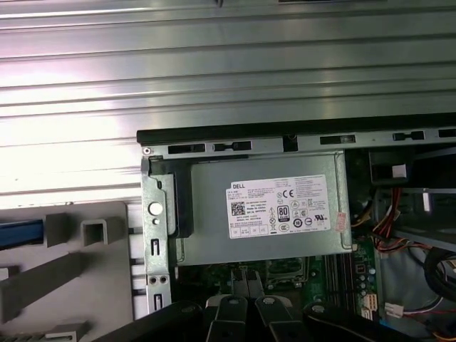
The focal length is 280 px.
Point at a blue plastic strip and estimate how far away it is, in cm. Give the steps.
Location: (21, 234)
Edges: (20, 221), (22, 245)
Apparent span = √((22 - 20)² + (245 - 221)²) = 24 px
Actual span ≈ 2.5 cm
Depth = focal length × actual span / apparent span = 280 × 2.5 / 24 = 29.2 cm
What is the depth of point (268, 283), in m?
0.345
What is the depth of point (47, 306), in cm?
35.3
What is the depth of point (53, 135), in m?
0.371
